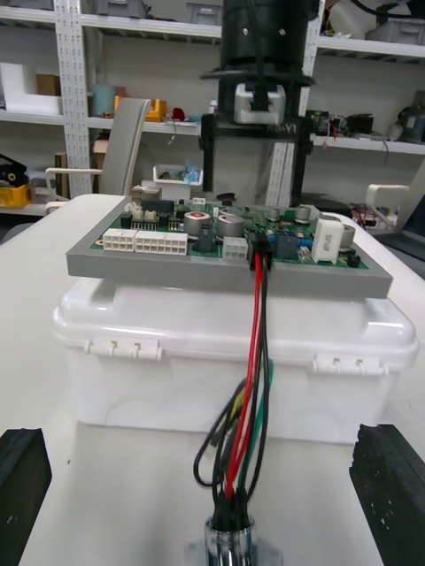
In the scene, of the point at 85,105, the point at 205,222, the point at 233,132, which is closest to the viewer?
the point at 205,222

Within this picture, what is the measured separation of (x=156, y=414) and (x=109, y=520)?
0.08 meters

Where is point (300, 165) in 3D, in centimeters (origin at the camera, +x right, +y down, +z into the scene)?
(9.7, -12.4, 37.0)

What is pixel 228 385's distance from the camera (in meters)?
0.25

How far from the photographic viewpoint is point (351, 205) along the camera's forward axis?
2725mm

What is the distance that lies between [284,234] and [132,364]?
0.13 metres

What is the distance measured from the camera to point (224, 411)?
0.849 ft

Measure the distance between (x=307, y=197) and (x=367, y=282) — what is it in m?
2.65

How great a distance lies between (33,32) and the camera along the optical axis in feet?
7.60

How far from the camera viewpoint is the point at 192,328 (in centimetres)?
22.2

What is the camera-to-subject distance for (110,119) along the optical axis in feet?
7.52

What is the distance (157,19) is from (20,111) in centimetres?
108.1

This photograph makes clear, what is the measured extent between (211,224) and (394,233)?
166.4 centimetres

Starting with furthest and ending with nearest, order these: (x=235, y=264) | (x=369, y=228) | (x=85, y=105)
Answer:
(x=369, y=228)
(x=85, y=105)
(x=235, y=264)

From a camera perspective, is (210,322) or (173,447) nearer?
(210,322)

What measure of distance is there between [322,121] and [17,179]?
2.21m

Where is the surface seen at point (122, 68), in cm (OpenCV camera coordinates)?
(-64.2, -158.0, 254.4)

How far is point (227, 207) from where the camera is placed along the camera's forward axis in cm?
31.6

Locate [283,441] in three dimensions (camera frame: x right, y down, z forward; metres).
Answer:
(0.058, 0.125, 0.269)

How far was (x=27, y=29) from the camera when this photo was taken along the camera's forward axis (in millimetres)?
2307

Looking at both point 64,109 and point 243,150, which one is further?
point 243,150

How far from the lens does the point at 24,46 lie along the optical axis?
235.2 cm

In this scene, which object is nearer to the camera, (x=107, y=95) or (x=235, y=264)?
(x=235, y=264)
